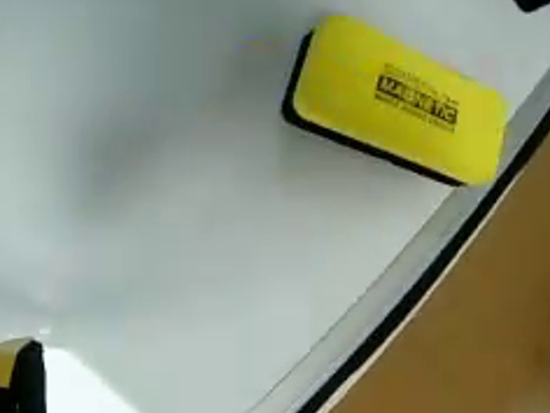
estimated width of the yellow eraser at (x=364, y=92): 5cm
